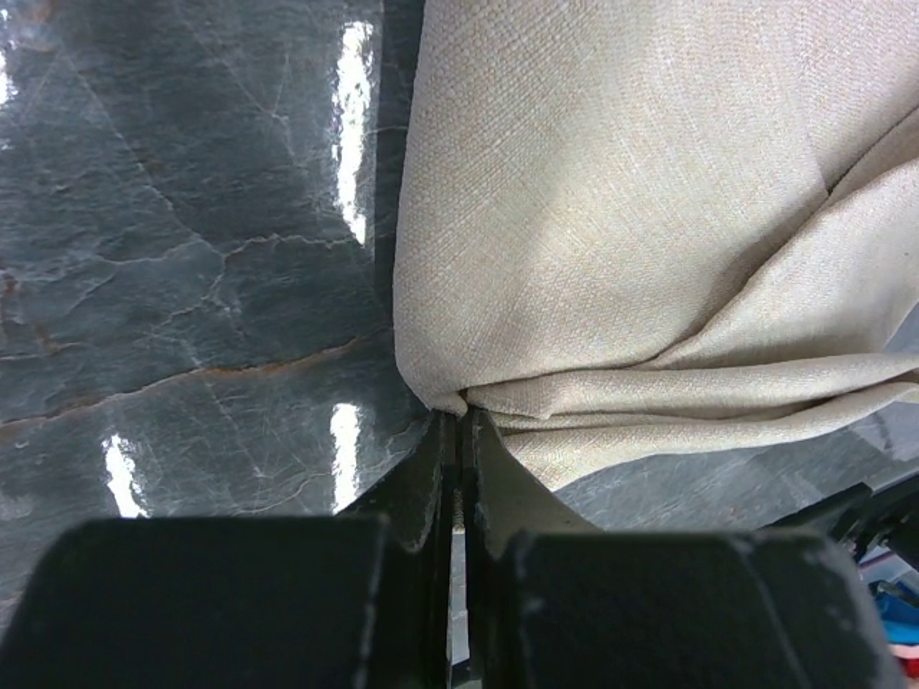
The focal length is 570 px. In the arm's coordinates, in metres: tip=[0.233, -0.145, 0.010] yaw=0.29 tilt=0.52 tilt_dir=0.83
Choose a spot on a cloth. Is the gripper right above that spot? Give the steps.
Cloth: at (658, 233)
Going straight down, the gripper lands at: (453, 405)
Gap right in the image ≈ 0.055 m
Gap up in the image ≈ 0.042 m
Image right, in the arm's axes = (cos(yaw), sin(yaw)) = (cos(0.29), sin(0.29)) = (0.958, 0.286)
Image up, in the arm's axes = (-sin(yaw), cos(yaw)) = (-0.286, 0.958)
Move = gap right · image right + gap up · image up = 0.055 · (0.958, 0.286) + 0.042 · (-0.286, 0.958) = (0.041, 0.056) m
Target = tip + move = (0.233, -0.145) + (0.041, 0.056) = (0.274, -0.089) m
Distance to move = √(0.041² + 0.056²) = 0.069 m
Lined up (within 0.02 m)? 0.069 ≥ 0.02, so no
